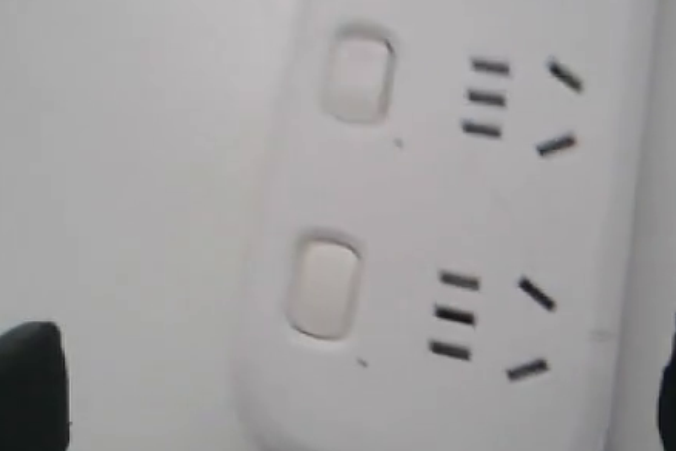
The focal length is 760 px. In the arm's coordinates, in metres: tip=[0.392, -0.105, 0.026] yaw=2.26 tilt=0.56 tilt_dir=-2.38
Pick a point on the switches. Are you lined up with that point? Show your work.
Switches: pixel (323, 286)
Where the gripper would land: (374, 397)
Error right in the image ≈ -0.010 m
Error up in the image ≈ 0.021 m
Image right, in the arm's axes = (cos(yaw), sin(yaw)) = (cos(2.26), sin(2.26)) = (-0.636, 0.772)
Image up, in the arm's axes = (-sin(yaw), cos(yaw)) = (-0.772, -0.636)
Move = error right × image right + error up × image up = -0.010 × (-0.636, 0.772) + 0.021 × (-0.772, -0.636) = (-0.010, -0.021) m
Goal = tip + move = (0.392, -0.105) + (-0.010, -0.021) = (0.382, -0.126) m
Distance to move = √((-0.010)² + (-0.021)²) = 0.023 m
Lined up (within 0.02 m)? 0.023 ≥ 0.02, so no
